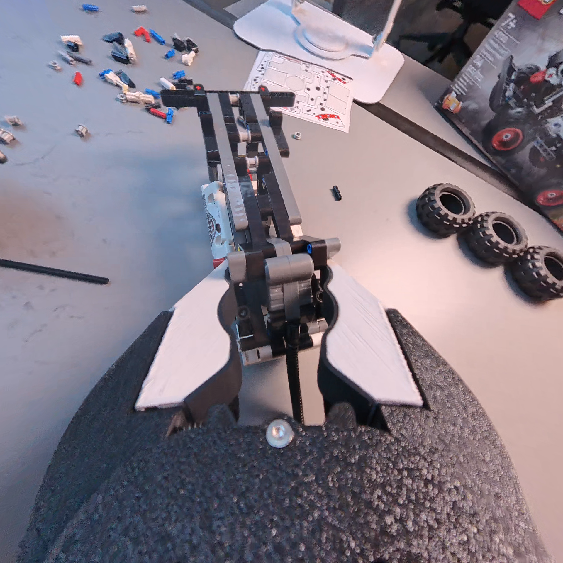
Okay, pixel (85,92) versus pixel (497,13): which one's closer to the camera? Tell me briefly.

The closer one is pixel (85,92).

Say which is nearer to the lens: pixel (103,210) or pixel (549,196). Tell me briefly.

The nearer one is pixel (103,210).

If I'm looking through this camera, how far away is pixel (130,339)? Tell me briefly.

16.7cm, roughly.

Pixel (497,13) to pixel (58,109), how far? Tell me briefly.

Best guess: 223.5cm.

